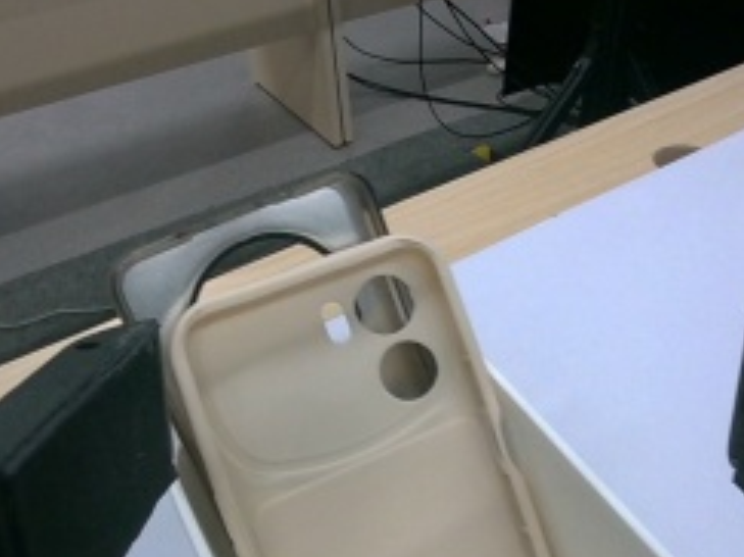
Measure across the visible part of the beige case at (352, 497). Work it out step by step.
Actual size: about 8.1 cm
Edge pixels: (233, 539), (502, 445)
Size in the image = sqrt((502 - 233)^2 + (539 - 445)^2) = 285 px
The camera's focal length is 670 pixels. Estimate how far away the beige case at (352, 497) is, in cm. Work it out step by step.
Depth = focal length * actual size / size in the image = 670 * 8.1 / 285 = 19.0 cm
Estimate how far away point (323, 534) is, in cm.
18.7
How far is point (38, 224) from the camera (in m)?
1.653
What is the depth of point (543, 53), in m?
1.518
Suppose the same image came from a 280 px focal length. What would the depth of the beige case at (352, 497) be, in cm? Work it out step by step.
Depth = focal length * actual size / size in the image = 280 * 8.1 / 285 = 8.0 cm
